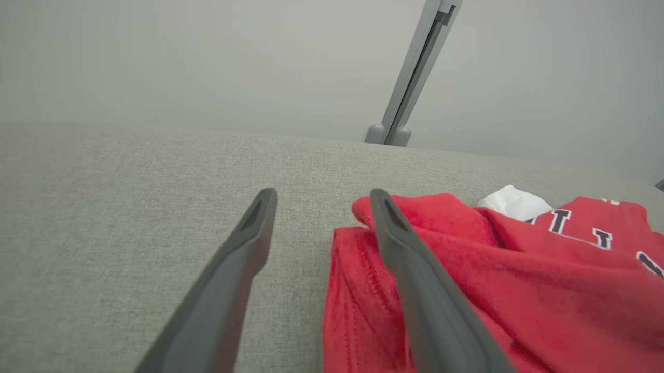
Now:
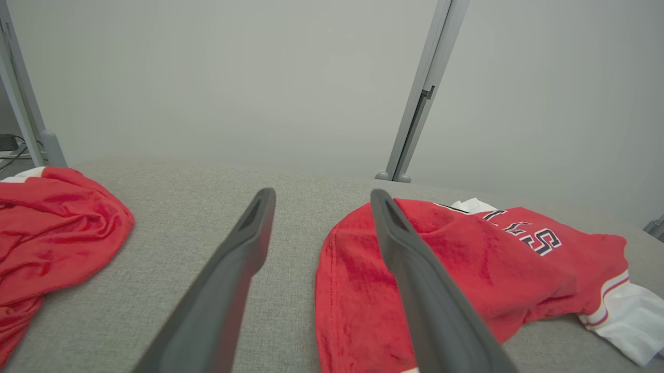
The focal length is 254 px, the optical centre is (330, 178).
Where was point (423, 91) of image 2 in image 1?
[439, 13]
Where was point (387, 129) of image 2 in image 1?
[387, 67]
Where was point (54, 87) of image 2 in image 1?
out of view
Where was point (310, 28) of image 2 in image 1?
out of view
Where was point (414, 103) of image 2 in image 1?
[425, 30]
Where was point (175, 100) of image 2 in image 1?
[90, 27]
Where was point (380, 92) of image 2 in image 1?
[380, 12]
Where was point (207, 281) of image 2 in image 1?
on the gripper
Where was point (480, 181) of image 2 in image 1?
[492, 134]
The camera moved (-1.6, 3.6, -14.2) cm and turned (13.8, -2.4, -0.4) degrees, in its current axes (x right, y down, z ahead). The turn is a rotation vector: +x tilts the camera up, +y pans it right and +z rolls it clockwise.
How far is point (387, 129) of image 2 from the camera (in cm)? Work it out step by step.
Match in image 1: (387, 67)
Lens distortion: small
Corrected for the turn = (387, 67) rotated by (-13.8, 2.4, 0.4) degrees = (394, 134)
Shift in x = 394 - 387 = 7 px, too small to triangulate
Depth ≈ 70.2 cm
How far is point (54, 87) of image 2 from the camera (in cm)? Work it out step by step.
Match in image 1: out of view, so can't triangulate
Depth ≈ 63.1 cm
